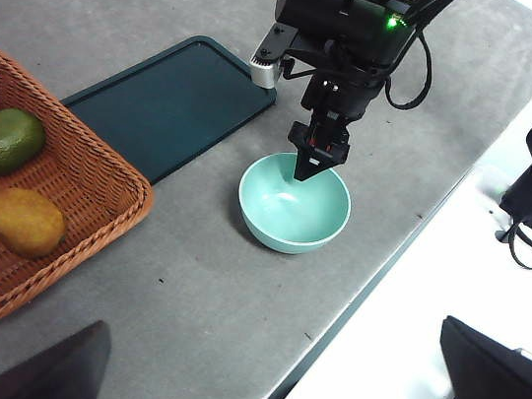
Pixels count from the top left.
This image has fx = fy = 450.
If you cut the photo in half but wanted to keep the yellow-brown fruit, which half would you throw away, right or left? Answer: Right
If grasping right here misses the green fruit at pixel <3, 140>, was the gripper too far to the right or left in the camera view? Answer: Right
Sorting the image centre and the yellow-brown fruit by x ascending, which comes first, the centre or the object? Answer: The object
